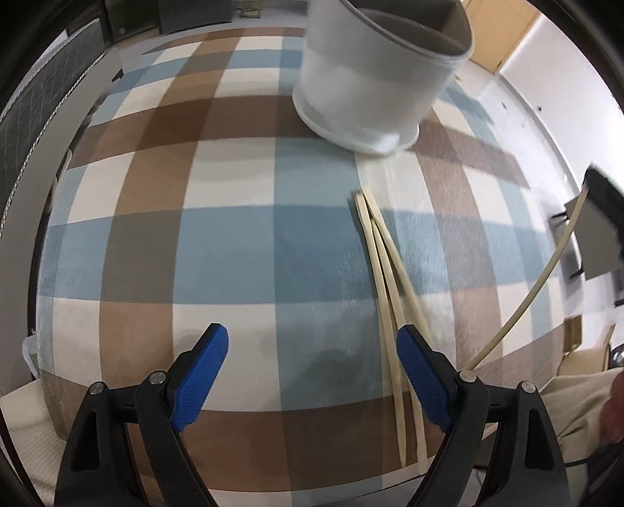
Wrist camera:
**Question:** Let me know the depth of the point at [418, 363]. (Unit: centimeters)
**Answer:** approximately 8.6 cm

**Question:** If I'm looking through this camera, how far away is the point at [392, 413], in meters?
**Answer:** approximately 0.129 m

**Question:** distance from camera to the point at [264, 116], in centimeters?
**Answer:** approximately 17.5 cm

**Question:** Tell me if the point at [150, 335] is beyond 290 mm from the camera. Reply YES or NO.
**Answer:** NO

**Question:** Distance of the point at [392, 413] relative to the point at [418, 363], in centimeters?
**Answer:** approximately 7.0 cm

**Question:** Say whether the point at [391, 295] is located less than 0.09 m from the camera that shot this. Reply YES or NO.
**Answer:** NO

